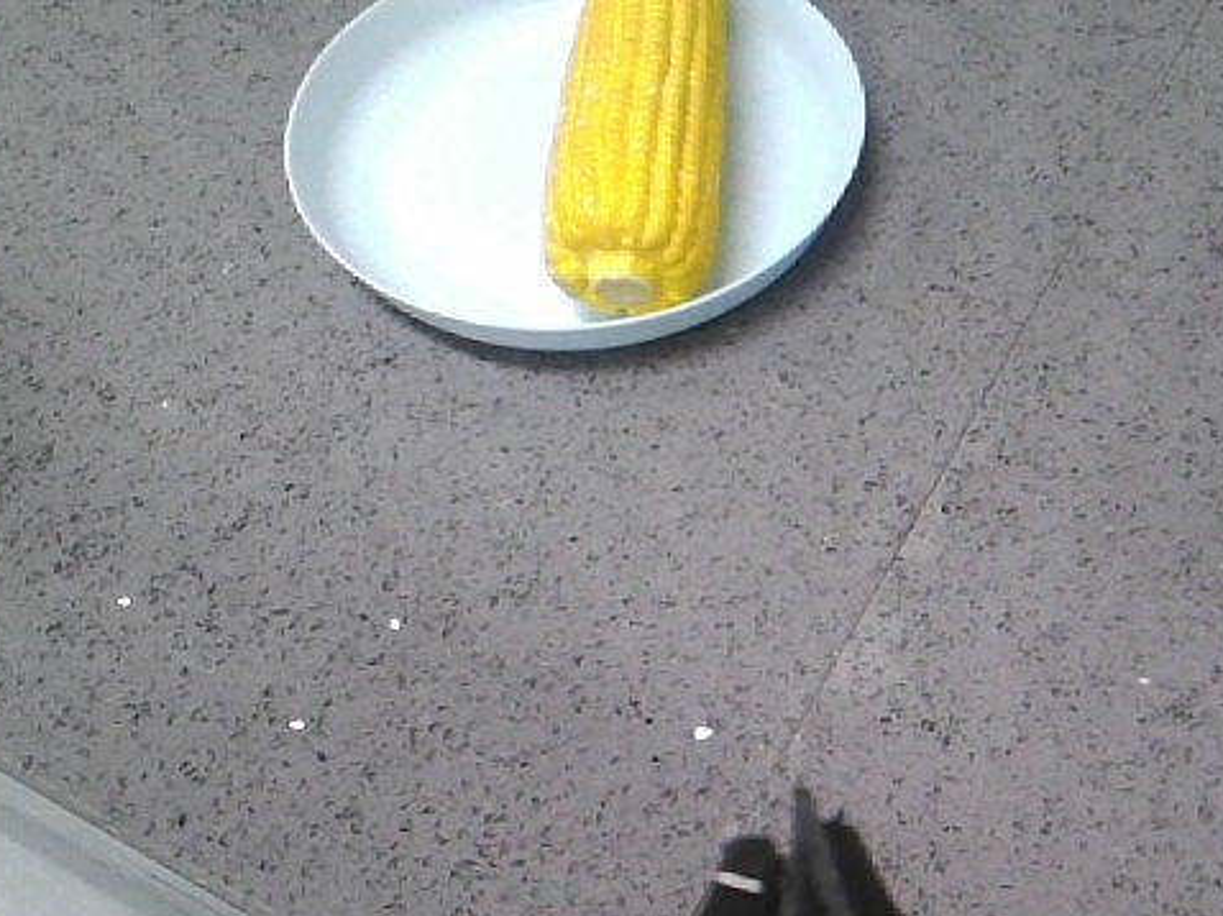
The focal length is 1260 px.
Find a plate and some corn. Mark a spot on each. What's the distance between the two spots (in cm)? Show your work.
Plate: at (420, 116), depth ≈ 43.1 cm
Corn: at (633, 185), depth ≈ 35.4 cm
Offset in the image plane ≈ 9.4 cm
Depth offset = 43.1 - 35.4 = 7.7 cm
Straight-line distance = sqrt(offset in the image plane^2 + depth offset^2) = sqrt(9.4^2 + 7.7^2) = 12.2 cm
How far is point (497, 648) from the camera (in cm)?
33.1
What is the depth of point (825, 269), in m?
0.40
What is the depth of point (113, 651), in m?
0.33
